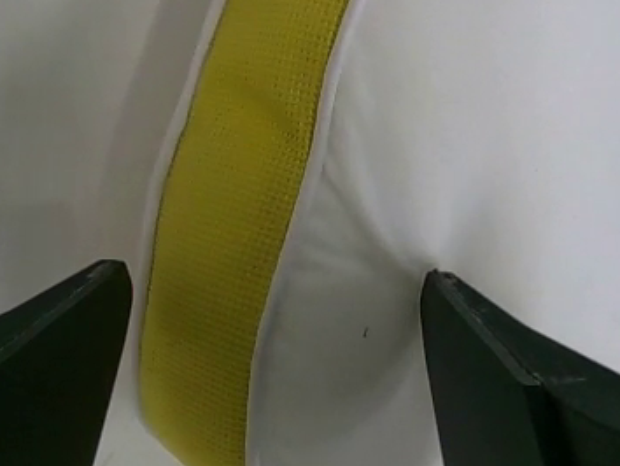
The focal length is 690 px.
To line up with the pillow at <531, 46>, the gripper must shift right.
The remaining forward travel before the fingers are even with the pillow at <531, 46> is 2.1 inches.
